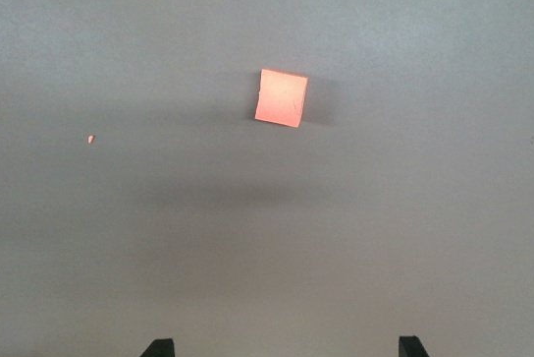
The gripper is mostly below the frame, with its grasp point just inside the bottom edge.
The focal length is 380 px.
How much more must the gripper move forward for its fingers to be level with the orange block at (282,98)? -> around 338 mm
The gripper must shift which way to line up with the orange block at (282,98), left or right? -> left
